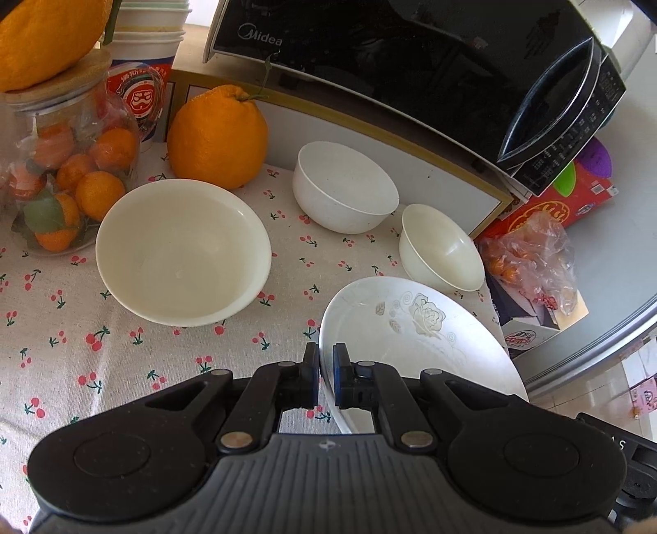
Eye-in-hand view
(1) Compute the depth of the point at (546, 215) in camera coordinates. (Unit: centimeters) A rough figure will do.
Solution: approximately 51 centimeters
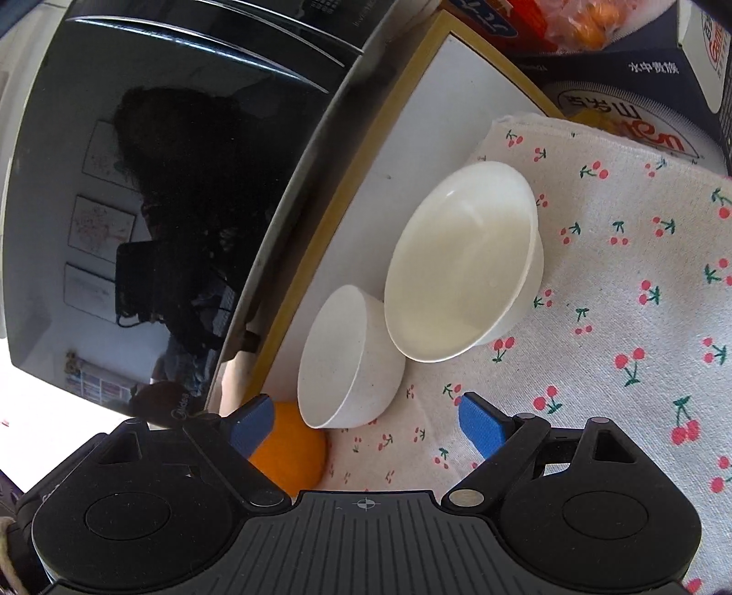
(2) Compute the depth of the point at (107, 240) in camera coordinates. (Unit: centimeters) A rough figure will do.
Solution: approximately 20 centimeters
